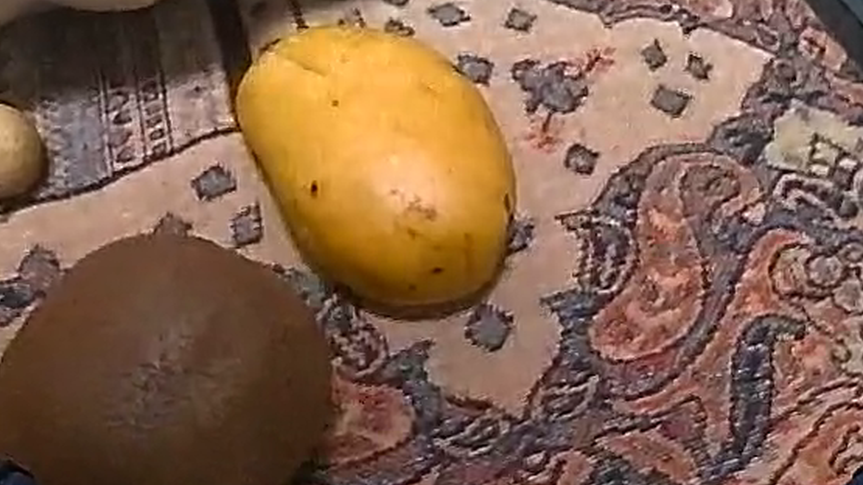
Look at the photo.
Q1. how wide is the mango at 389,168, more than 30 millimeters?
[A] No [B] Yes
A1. [B]

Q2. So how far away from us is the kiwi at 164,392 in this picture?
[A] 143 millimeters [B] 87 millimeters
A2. [A]

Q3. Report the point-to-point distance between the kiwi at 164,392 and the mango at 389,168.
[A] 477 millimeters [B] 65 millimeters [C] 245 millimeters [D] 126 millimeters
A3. [B]

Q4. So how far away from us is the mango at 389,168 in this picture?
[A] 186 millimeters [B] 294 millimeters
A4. [A]

